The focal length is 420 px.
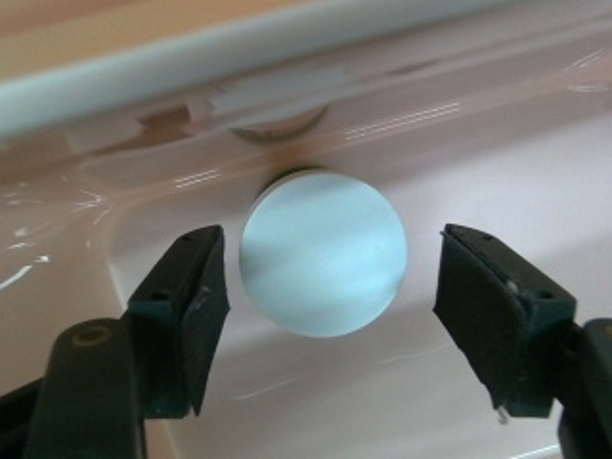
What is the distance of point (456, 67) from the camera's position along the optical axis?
0.14 m

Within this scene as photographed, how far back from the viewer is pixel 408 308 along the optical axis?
0.16 m

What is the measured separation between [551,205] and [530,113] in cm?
3.6

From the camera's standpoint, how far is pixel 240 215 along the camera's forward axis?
0.489 feet

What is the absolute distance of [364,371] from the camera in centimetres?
16.4

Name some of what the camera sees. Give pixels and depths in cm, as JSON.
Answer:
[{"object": "pale round disc", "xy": [324, 253], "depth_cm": 10.0}]

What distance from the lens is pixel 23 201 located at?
0.14m

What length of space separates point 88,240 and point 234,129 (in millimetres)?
65

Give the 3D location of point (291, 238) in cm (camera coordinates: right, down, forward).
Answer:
(-0.4, 0.2, 10.0)

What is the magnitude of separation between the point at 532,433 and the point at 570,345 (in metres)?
0.13

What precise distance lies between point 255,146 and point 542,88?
0.10 metres

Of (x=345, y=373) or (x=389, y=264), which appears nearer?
(x=389, y=264)

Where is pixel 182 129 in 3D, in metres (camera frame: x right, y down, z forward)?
(-0.041, -0.034, 0.138)

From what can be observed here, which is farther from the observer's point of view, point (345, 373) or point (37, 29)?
point (345, 373)

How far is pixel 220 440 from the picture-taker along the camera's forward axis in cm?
16.4

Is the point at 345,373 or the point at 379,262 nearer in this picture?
the point at 379,262

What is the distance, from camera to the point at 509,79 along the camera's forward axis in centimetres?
14.7

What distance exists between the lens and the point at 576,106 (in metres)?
0.15
